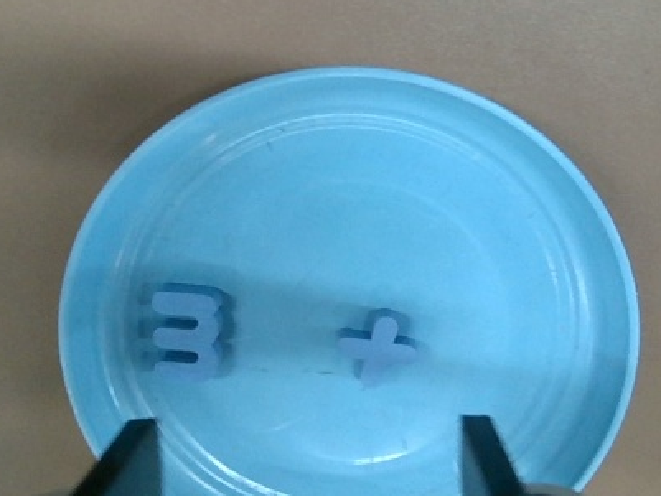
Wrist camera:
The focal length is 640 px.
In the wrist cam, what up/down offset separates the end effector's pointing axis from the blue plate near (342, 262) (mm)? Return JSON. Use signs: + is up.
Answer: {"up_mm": 33}
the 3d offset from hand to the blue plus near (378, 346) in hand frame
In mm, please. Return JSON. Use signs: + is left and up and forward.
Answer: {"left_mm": -21, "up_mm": 1, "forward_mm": 70}
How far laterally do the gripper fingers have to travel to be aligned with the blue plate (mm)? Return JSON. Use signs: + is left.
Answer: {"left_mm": -8}
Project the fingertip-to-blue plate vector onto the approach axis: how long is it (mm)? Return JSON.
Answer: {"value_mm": 68}
